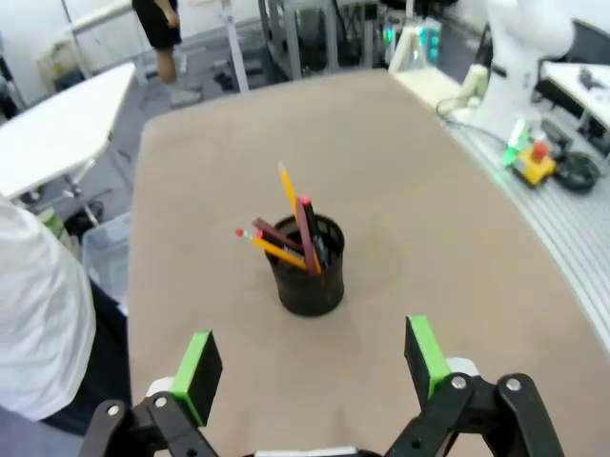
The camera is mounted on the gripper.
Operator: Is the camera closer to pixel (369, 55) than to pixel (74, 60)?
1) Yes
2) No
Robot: 1
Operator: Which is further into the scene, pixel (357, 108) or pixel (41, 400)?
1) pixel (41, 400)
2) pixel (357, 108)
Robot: 2
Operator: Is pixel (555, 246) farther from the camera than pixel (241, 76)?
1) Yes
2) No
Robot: 2
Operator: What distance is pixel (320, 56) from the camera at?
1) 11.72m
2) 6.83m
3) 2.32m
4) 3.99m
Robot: 3
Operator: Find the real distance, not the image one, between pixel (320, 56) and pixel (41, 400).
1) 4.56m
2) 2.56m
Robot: 2
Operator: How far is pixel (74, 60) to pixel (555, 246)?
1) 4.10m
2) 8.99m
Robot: 1
